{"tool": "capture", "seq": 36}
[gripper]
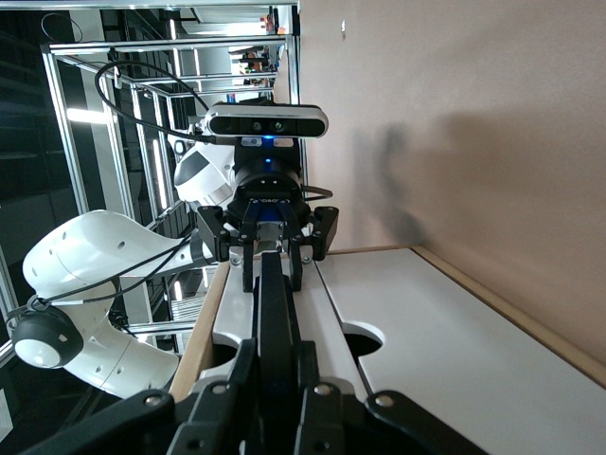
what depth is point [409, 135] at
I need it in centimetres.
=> 38.6
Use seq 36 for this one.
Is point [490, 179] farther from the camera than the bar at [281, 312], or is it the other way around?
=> point [490, 179]
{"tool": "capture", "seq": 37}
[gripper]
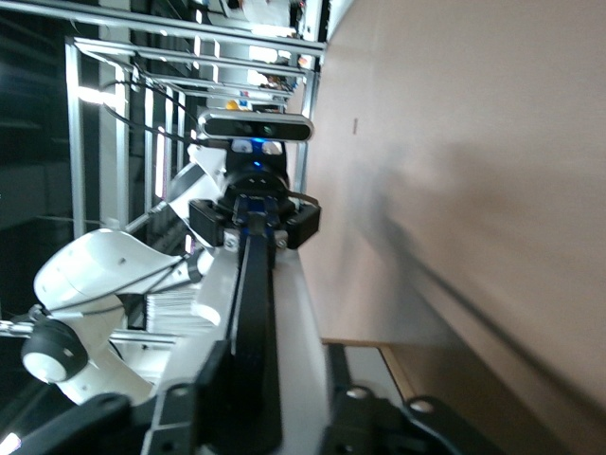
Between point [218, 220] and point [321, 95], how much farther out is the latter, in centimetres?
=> 87.0
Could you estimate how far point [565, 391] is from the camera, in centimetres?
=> 18.0
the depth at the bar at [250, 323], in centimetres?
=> 15.3
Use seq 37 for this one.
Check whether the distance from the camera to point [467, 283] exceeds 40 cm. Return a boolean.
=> false
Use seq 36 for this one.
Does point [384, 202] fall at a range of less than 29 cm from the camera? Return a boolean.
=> false
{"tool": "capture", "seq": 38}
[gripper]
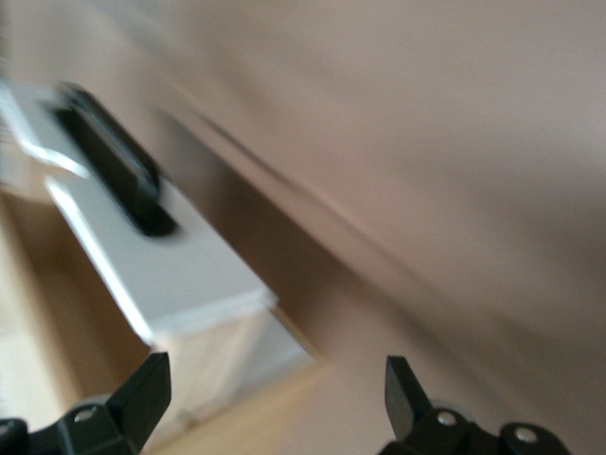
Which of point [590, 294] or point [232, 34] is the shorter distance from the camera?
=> point [590, 294]
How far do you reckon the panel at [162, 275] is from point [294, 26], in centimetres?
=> 24.6
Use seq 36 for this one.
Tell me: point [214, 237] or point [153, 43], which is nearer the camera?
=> point [214, 237]
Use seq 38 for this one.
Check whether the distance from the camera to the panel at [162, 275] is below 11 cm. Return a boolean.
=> false
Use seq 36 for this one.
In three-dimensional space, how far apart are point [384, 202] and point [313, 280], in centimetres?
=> 24.9
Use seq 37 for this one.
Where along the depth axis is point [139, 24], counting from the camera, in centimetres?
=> 114.7
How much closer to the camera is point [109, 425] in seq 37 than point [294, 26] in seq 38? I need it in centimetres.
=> 22.2
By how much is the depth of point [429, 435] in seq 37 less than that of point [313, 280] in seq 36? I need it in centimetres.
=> 17.4
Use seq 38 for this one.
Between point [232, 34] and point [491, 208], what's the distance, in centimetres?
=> 30.5
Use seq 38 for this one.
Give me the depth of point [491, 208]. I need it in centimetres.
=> 23.8
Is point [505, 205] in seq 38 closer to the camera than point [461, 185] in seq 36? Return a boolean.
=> true
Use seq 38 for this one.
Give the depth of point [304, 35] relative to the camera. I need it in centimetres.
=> 31.6
